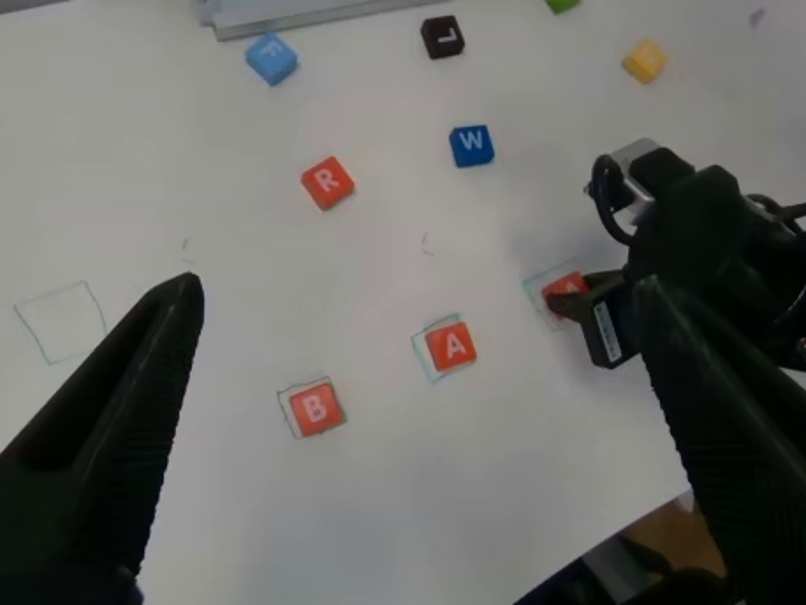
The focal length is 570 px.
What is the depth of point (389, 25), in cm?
49.7
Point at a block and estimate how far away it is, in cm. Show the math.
Pixel: (270, 58)
Edge pixels: (256, 43), (289, 75)
Size in pixels = √((289 - 256)² + (75 - 43)²) = 46 px
Actual size ≈ 3.5 cm
Distance = focal length × actual size / size in pixels = 570 × 3.5 / 46 = 43.4 cm
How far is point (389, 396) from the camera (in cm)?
42.7
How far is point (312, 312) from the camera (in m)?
0.429
